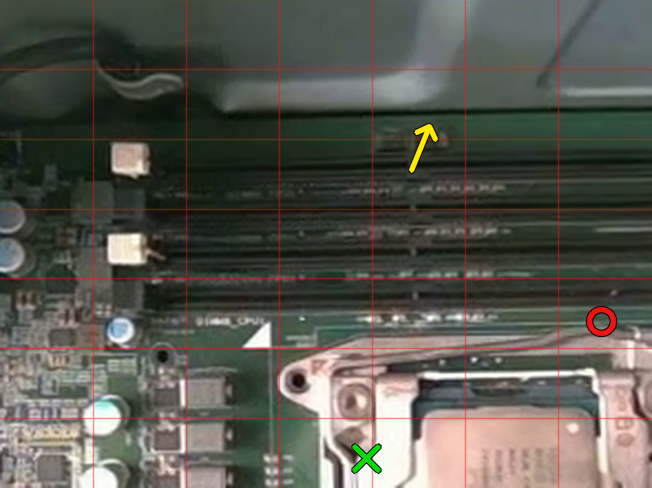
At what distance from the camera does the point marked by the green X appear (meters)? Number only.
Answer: 0.195
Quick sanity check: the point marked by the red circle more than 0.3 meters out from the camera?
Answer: no
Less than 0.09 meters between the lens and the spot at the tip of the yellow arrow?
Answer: no
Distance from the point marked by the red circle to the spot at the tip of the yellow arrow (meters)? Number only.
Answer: 0.061
